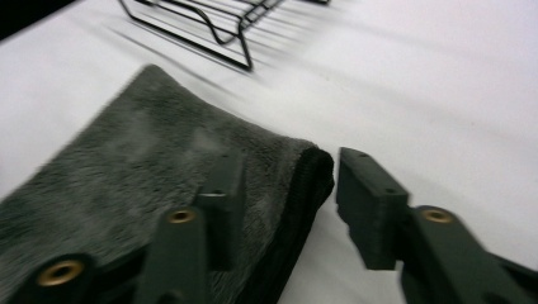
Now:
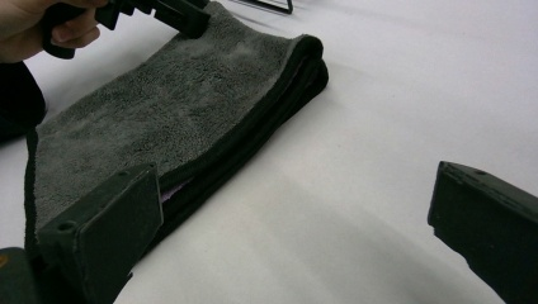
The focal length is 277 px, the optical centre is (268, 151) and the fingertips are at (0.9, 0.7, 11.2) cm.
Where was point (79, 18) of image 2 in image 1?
out of view
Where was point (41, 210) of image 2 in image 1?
out of view
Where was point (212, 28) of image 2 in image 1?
[154, 108]
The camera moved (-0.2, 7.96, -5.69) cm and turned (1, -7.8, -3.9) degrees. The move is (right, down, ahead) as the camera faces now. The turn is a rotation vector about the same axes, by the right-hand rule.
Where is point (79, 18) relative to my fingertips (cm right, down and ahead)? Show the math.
Same point in image 1: out of view, so can't triangulate
Depth by eye ≈ 23.2 cm
Right of the camera ≈ -16.0 cm
Down from the camera ≈ -11.3 cm
From the fingertips = (right, down, depth) − fingertips = (-16.0, -11.3, 23.2) − (0.9, 0.7, 11.2) = (-16.9, -12.0, 12.0) cm
Would closing now pinch that exact spot? no
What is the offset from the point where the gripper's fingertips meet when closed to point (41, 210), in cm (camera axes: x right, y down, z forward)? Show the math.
Same point in image 1: out of view, so can't triangulate
Depth by eye ≈ 17.5 cm
Right of the camera ≈ -14.5 cm
Down from the camera ≈ 3.8 cm
From the fingertips = (right, down, depth) − fingertips = (-14.5, 3.8, 17.5) − (0.9, 0.7, 11.2) = (-15.4, 3.1, 6.3) cm
Would closing now pinch that exact spot? no
